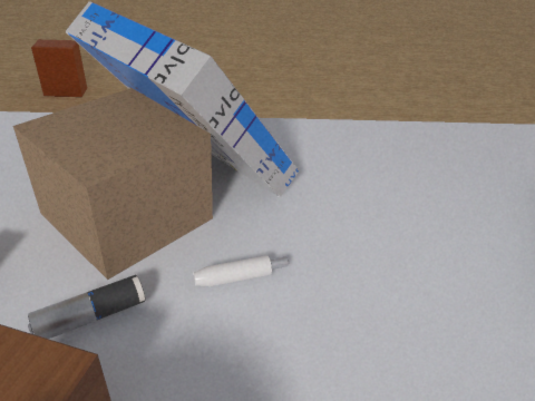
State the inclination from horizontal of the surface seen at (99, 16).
About 38°
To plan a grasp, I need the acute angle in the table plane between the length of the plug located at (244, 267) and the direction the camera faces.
About 70°
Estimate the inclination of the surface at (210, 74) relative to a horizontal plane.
About 90°
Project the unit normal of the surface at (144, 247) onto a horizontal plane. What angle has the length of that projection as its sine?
About 90°
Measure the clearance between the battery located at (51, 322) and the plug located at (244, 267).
About 2.6 cm
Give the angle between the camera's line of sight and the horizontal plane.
About 38°
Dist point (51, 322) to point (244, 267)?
About 9.3 cm
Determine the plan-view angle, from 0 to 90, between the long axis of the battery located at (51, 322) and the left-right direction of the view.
About 31°
